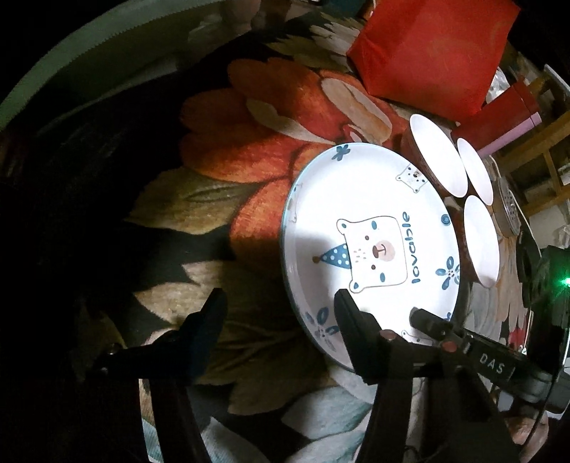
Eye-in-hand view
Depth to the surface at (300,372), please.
Approximately 0.145 meters.
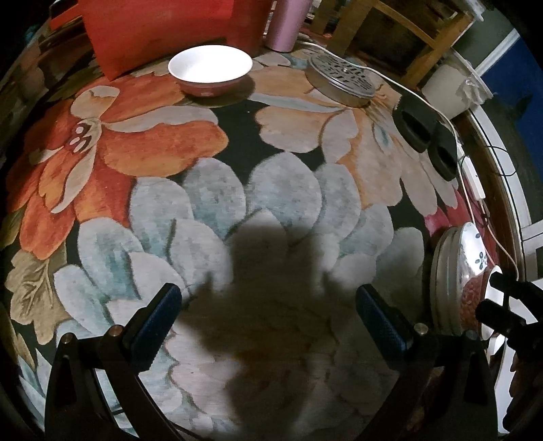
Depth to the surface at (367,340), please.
Approximately 0.190 meters.
